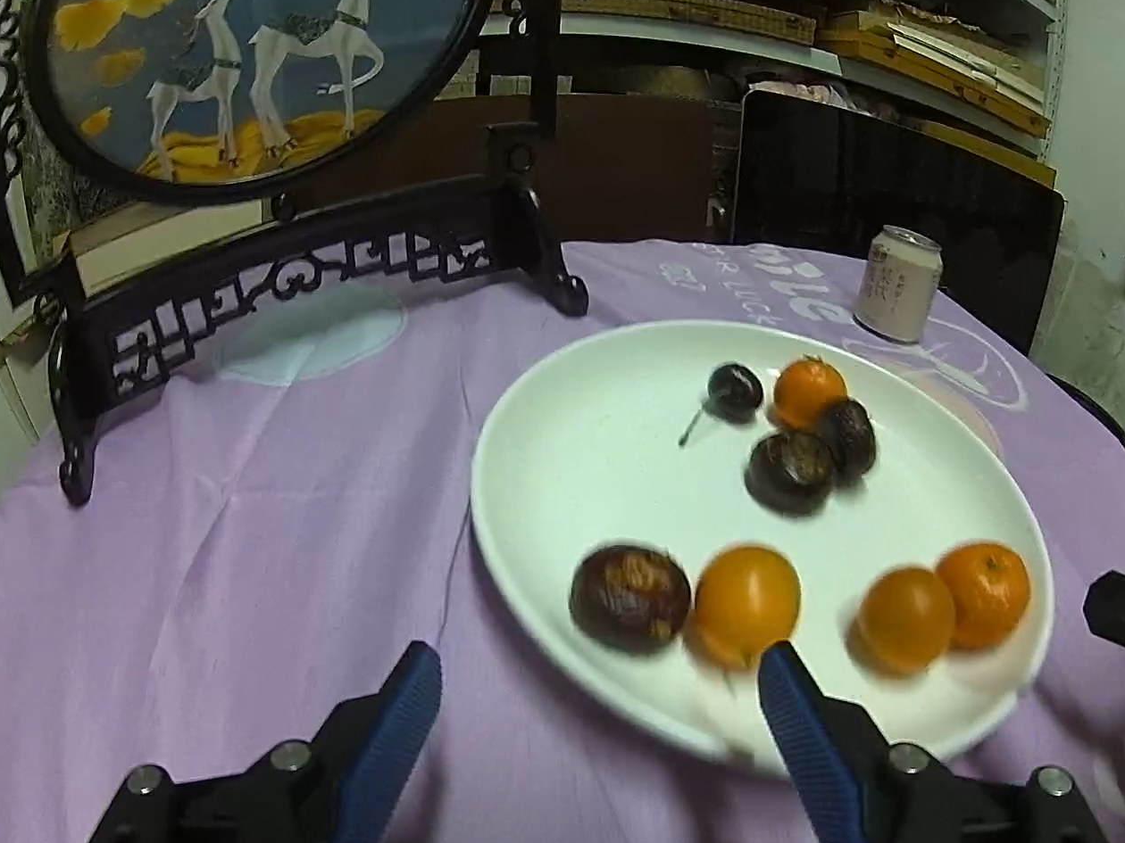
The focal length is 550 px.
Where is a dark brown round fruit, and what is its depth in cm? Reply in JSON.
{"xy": [629, 597], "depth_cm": 16.9}
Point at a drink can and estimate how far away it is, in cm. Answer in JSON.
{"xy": [902, 270], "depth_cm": 36.1}
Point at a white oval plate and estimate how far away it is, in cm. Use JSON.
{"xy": [579, 464], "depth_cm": 24.6}
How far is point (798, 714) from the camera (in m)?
0.092
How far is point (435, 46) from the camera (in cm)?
25.4
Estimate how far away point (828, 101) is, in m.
0.857
